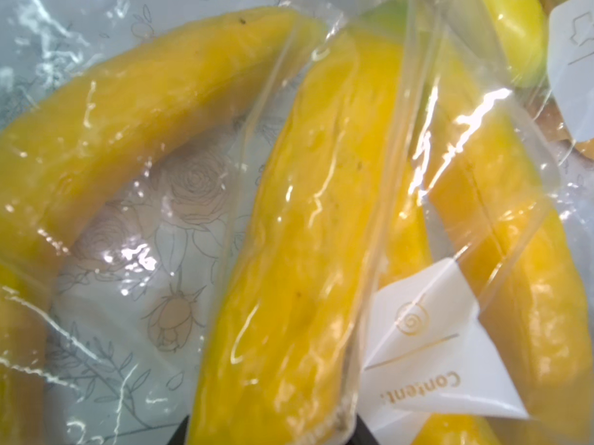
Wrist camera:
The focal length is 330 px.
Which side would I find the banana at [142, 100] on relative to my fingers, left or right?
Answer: left
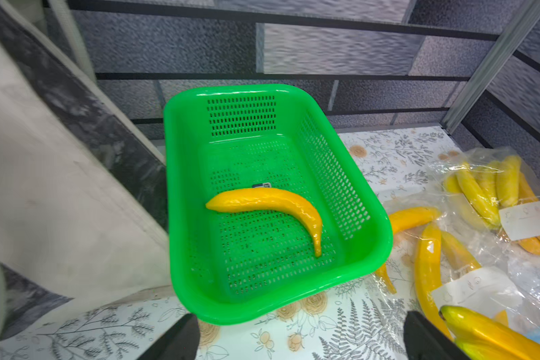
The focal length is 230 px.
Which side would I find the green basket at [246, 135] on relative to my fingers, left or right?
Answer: left
